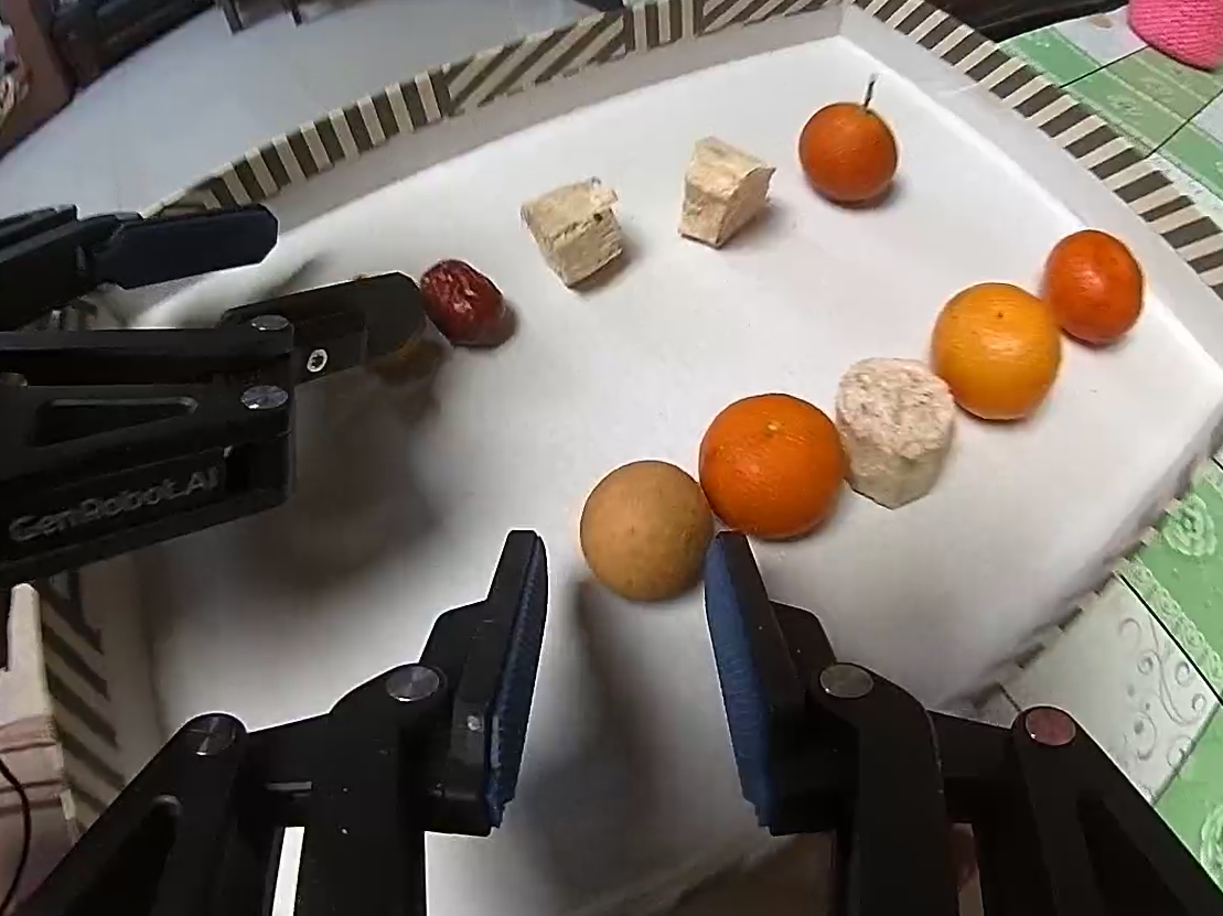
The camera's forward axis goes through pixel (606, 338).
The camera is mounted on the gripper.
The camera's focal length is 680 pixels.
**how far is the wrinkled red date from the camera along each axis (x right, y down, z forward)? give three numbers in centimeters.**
[-3.8, -2.1, 17.2]

